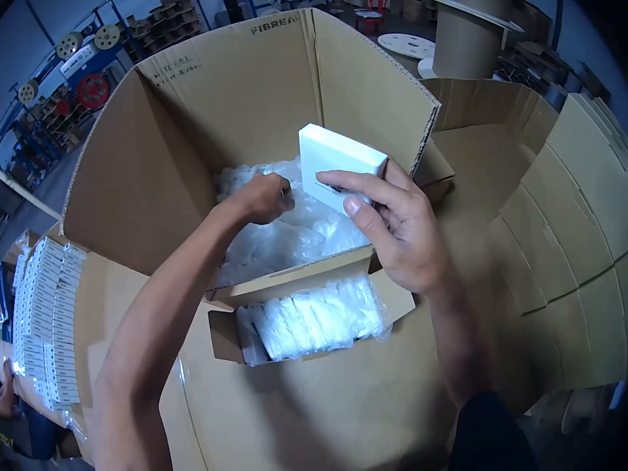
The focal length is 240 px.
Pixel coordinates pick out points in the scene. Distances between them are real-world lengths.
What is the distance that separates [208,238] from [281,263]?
223mm

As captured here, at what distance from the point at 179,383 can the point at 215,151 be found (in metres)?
0.499

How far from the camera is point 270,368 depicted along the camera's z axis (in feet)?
1.306

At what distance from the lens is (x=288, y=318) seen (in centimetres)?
34.1

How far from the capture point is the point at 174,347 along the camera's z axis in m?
0.195

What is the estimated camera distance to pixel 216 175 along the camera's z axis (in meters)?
0.503

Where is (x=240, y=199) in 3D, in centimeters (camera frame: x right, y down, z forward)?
(-9.1, -4.5, 29.2)

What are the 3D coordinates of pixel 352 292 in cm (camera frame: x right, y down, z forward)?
(5.7, 8.3, 34.5)

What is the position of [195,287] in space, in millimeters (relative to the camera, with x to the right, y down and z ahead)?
(-118, 53, 218)

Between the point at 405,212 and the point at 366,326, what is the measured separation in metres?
0.205

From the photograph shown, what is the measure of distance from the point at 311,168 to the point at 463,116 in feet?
2.162

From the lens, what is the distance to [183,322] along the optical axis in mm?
203

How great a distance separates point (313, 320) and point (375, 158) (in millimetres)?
242

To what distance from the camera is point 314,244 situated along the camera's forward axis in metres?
0.434

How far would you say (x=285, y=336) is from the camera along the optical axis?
0.328 m

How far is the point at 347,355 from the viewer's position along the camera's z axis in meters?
0.390

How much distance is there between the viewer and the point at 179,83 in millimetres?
288
